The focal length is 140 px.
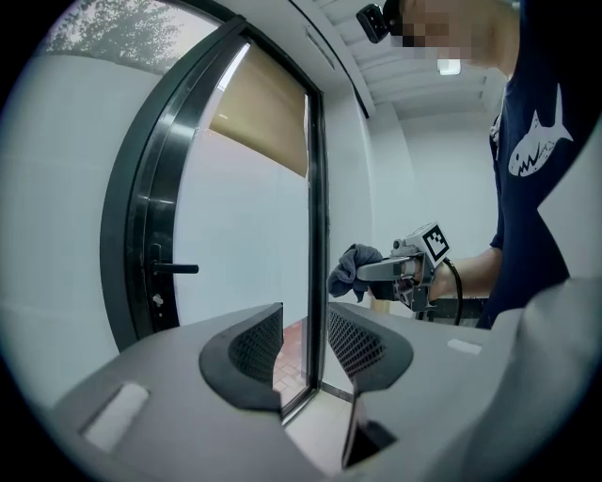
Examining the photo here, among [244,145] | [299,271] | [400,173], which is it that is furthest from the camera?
[400,173]

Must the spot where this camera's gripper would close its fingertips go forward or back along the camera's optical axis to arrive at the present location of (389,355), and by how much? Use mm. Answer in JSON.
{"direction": "back", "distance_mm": 62}

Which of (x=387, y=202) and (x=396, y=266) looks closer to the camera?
(x=396, y=266)

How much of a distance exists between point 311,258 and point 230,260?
0.52 metres

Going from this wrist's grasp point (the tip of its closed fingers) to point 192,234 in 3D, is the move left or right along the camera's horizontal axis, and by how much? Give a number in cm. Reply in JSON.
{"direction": "left", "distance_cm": 34.5}

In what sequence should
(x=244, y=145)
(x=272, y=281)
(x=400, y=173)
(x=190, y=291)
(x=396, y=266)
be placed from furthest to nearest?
(x=400, y=173)
(x=272, y=281)
(x=244, y=145)
(x=190, y=291)
(x=396, y=266)

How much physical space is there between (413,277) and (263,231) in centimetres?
54.0

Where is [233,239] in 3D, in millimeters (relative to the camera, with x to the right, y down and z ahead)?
(-251, -1, 488)

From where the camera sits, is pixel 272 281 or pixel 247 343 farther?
pixel 272 281

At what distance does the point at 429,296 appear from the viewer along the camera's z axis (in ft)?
0.68

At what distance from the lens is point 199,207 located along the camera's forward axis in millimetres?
389

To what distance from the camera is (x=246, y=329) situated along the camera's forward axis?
70mm

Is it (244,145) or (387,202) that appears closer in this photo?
(244,145)

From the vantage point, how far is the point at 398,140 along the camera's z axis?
1.05 m

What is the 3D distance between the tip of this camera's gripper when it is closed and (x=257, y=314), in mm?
44

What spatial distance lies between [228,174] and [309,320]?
97.3cm

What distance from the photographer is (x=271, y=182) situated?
622 mm

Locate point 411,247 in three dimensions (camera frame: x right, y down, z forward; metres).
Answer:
(0.200, 0.013, 0.224)

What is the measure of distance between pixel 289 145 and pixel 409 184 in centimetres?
107.4

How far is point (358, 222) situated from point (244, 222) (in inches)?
25.39

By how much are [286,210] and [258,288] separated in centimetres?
39.7

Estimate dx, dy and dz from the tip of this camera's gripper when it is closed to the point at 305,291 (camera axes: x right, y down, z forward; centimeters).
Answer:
(0.9, 26.0, 72.3)

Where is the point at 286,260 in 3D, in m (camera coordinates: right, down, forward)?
(-0.081, 0.104, 0.710)

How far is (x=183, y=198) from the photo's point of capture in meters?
0.35

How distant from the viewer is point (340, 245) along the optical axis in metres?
0.88

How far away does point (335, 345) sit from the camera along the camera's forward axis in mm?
97

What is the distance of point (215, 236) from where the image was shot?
434 millimetres
